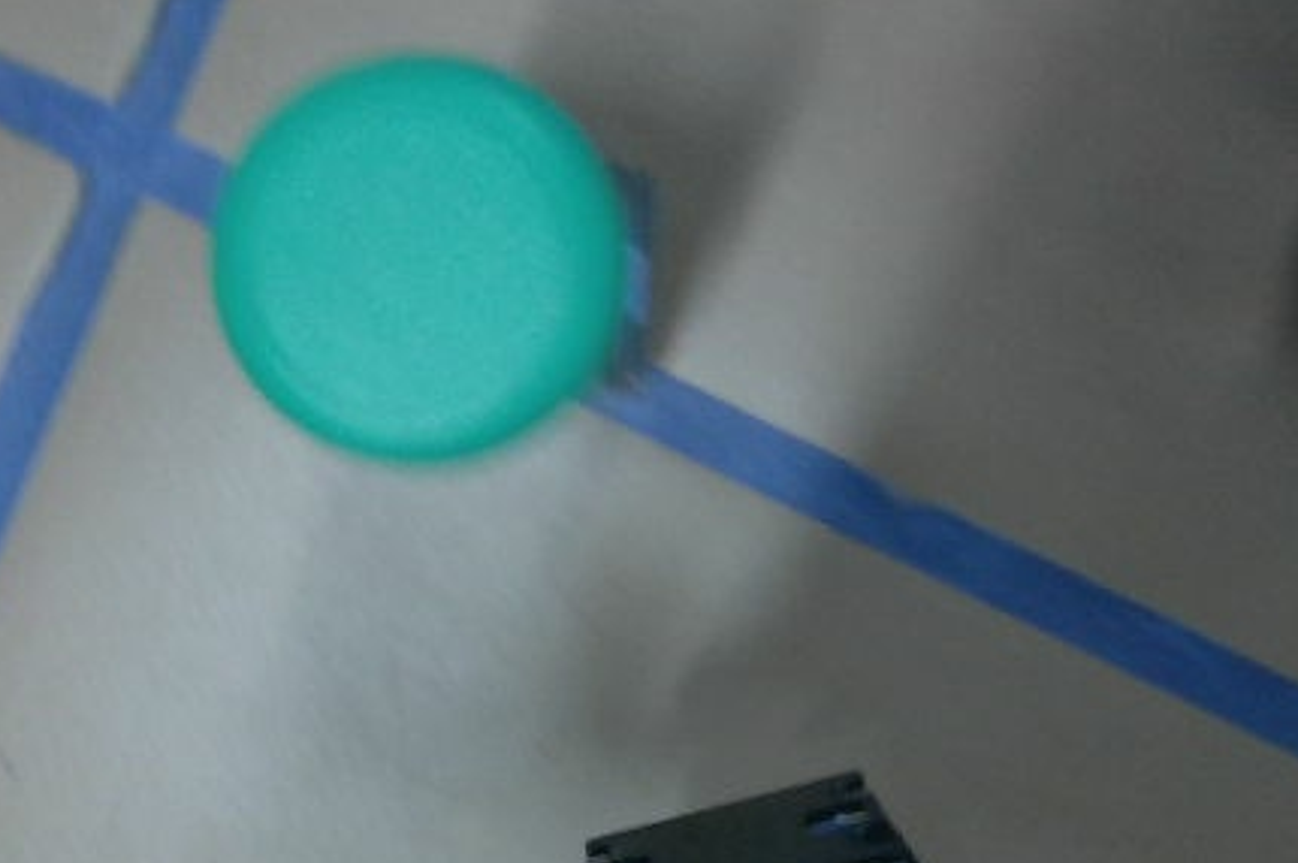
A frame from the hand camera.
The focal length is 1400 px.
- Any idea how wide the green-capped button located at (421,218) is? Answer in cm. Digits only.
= 3.7
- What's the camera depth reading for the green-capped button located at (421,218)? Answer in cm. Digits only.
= 12.6
